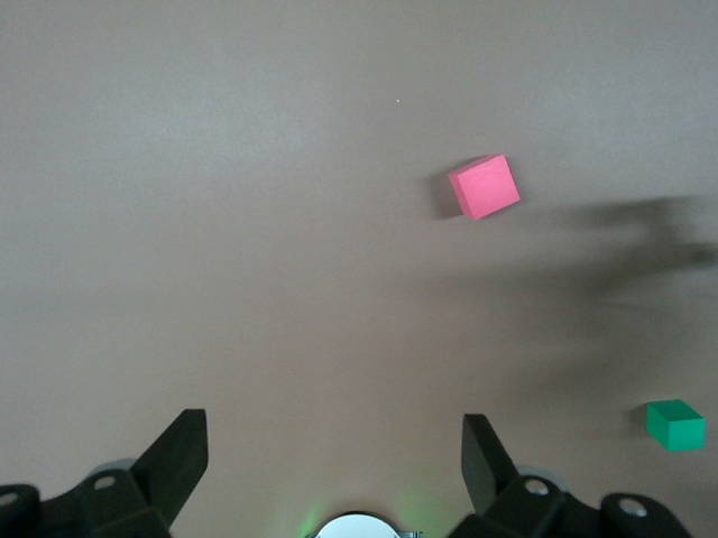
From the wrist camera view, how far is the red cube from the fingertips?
41.9 cm
